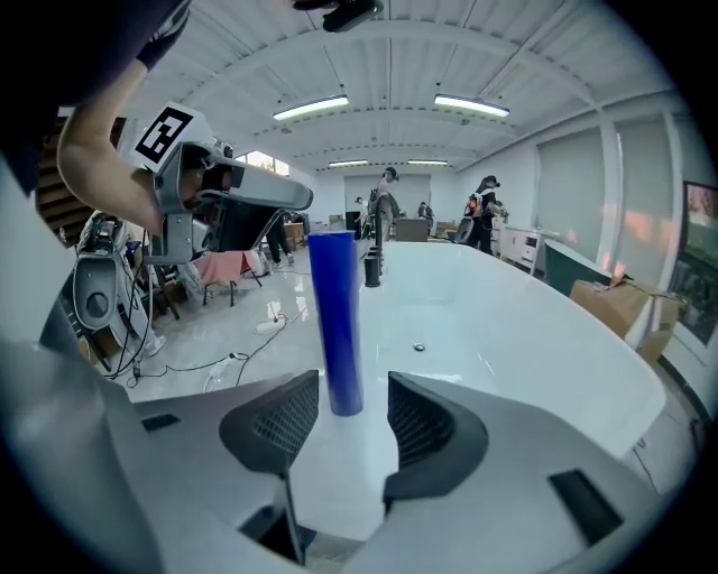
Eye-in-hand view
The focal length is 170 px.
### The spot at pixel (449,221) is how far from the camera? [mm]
5456 mm.

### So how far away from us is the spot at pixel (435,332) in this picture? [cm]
The camera is 99.5 cm from the spot at pixel (435,332).

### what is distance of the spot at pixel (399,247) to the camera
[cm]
The camera is 132.0 cm from the spot at pixel (399,247).

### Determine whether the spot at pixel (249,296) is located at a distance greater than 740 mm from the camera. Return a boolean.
True

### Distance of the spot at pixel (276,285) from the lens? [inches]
Looks like 84.4 in.

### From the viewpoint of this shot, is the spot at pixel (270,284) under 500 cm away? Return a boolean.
True

